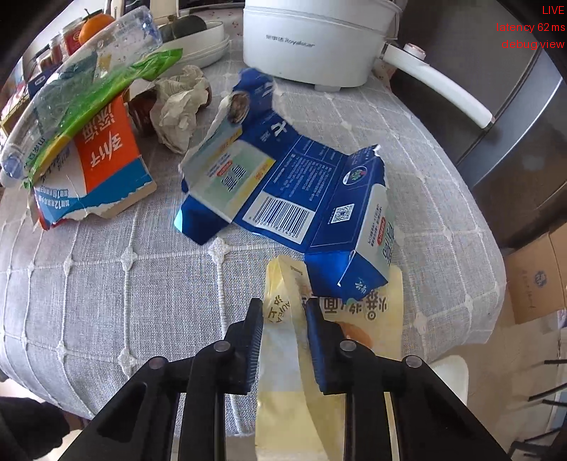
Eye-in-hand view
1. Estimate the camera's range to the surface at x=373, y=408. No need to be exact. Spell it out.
Five centimetres
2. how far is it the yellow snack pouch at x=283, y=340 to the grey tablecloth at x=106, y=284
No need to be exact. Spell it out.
Thirteen centimetres
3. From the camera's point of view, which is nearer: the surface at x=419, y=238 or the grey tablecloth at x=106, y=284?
The grey tablecloth at x=106, y=284
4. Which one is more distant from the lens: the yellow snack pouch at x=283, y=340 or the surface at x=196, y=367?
The yellow snack pouch at x=283, y=340
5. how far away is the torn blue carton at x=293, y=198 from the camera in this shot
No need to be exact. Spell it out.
Sixteen centimetres
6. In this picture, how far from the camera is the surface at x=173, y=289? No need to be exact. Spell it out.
Thirteen centimetres
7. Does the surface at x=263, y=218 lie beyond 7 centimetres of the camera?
Yes
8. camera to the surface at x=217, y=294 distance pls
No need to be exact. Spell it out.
Thirteen centimetres
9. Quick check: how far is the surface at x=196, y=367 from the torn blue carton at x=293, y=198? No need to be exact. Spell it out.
Thirteen centimetres
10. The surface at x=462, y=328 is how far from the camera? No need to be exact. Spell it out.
Fourteen centimetres
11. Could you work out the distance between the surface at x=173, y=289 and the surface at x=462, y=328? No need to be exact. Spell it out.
Twenty-four centimetres
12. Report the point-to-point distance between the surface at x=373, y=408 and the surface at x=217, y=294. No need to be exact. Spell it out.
Eleven centimetres
